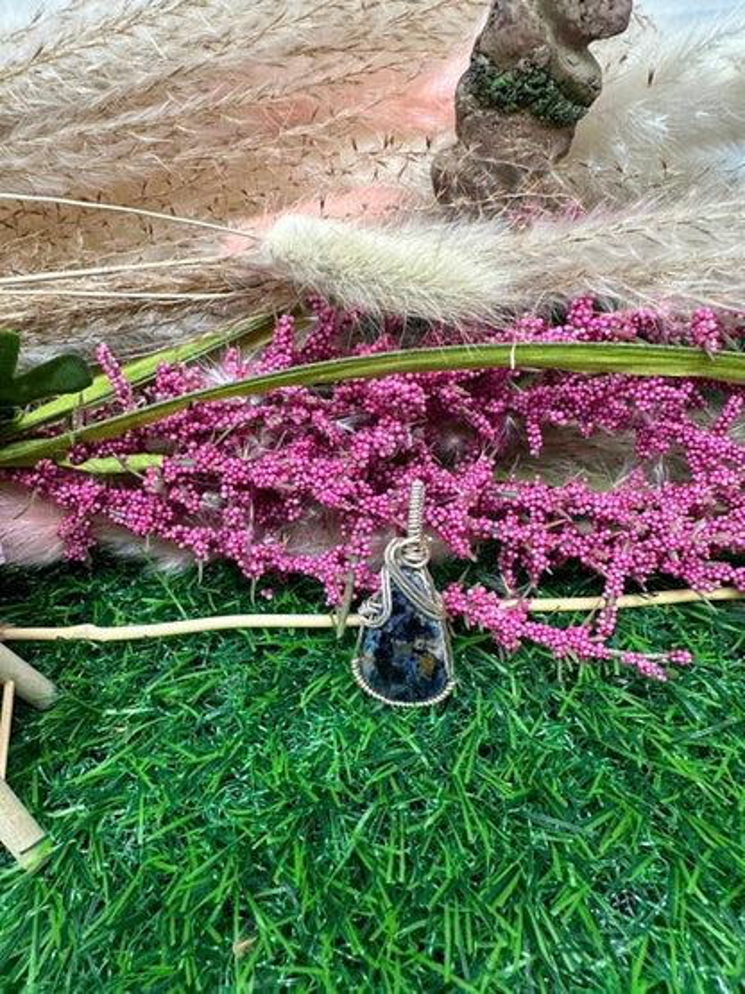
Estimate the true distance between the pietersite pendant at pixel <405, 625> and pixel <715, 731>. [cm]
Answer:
6.8
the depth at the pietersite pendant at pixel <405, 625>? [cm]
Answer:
25.4
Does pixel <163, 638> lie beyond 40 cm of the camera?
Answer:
no
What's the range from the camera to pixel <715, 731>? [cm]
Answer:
25.7
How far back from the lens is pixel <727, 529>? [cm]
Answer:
26.4
